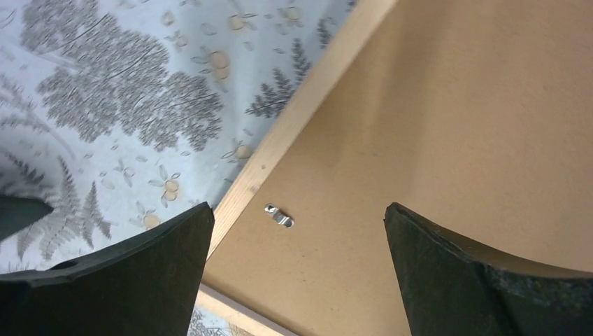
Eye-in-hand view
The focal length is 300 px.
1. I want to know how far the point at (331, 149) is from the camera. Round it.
about 19 cm
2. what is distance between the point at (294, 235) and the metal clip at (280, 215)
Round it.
about 2 cm
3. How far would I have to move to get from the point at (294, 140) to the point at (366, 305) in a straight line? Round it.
about 15 cm
